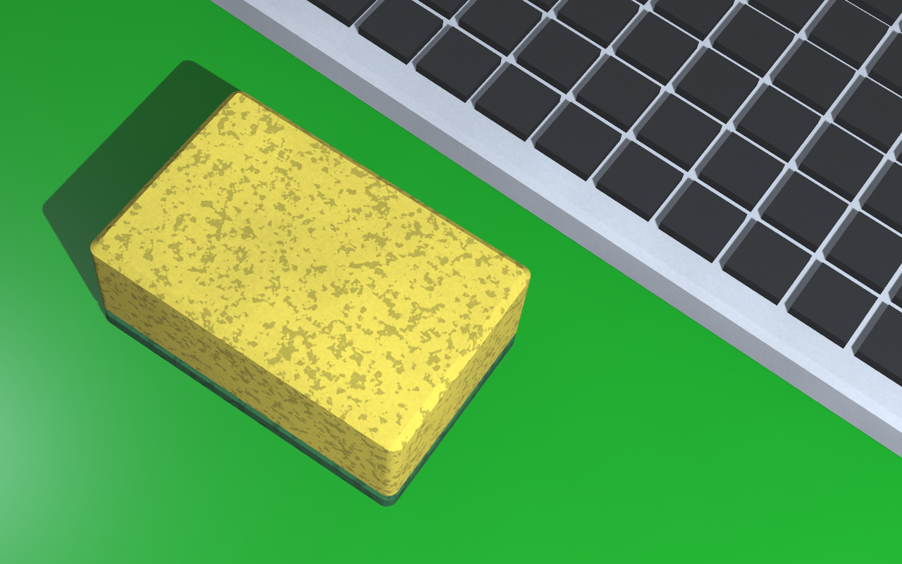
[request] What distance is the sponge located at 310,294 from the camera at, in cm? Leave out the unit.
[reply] 35.6
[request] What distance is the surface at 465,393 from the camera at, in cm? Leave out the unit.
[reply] 37.3
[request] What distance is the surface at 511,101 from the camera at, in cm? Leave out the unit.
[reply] 41.0
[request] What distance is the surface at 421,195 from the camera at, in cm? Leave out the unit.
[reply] 41.4
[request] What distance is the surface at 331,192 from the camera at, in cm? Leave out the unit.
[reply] 36.9
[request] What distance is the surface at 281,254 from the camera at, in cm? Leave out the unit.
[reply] 36.0
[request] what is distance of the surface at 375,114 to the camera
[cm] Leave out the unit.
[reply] 42.5
